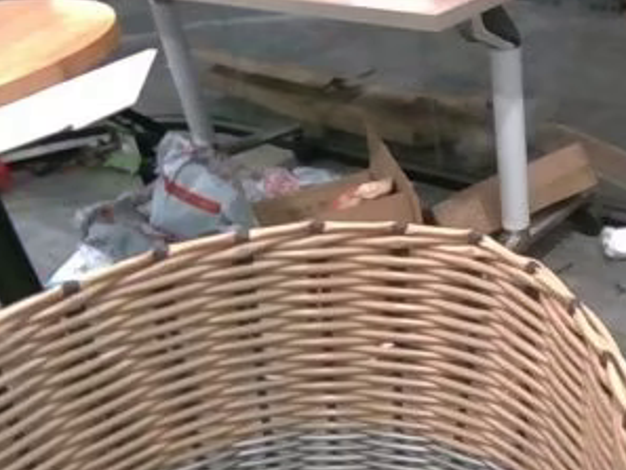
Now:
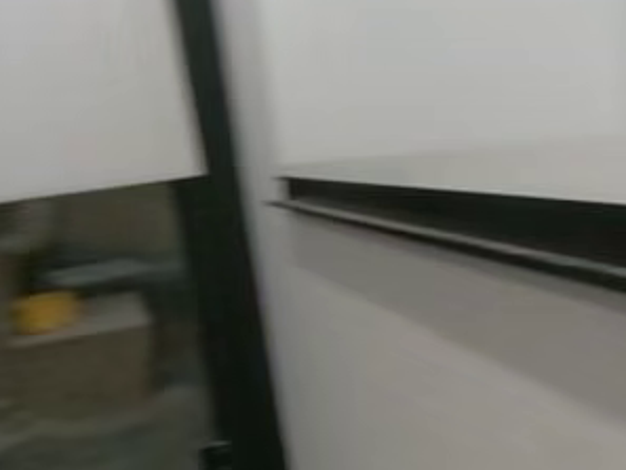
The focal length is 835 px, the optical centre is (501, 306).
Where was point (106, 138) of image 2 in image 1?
out of view
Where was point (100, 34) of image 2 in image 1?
out of view
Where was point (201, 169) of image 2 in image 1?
out of view
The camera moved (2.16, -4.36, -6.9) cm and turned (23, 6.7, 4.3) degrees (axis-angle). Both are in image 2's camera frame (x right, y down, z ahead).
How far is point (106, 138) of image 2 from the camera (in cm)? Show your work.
In image 1: out of view, so can't triangulate
Depth by eye ≈ 152.4 cm
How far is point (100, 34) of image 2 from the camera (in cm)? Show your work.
In image 1: out of view, so can't triangulate
Depth by eye ≈ 148.6 cm
